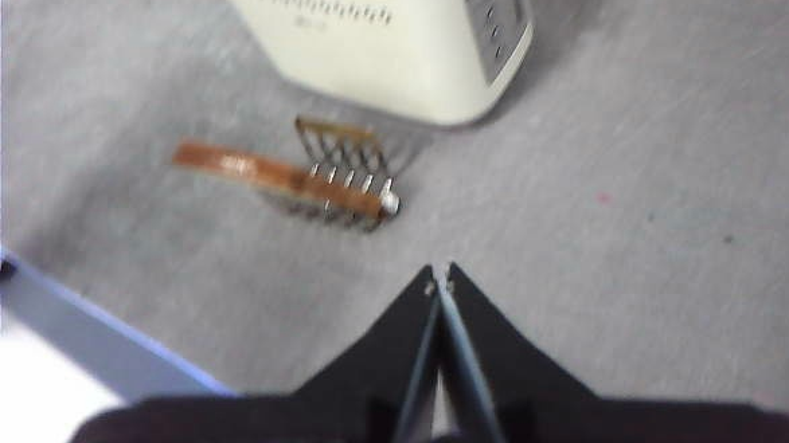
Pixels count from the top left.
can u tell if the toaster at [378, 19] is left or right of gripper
From what I can see, left.
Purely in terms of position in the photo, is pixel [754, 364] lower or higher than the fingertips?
In the photo, pixel [754, 364] appears lower than the fingertips.
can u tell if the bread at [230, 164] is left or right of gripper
From what I can see, left.
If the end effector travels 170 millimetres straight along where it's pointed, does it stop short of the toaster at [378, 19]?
Yes.
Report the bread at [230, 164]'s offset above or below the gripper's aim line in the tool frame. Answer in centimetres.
It's 7 centimetres down.
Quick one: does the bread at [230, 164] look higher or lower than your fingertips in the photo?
In the photo, the bread at [230, 164] appears higher than the fingertips.
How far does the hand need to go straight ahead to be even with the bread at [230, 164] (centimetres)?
The bread at [230, 164] is 26 centimetres ahead.
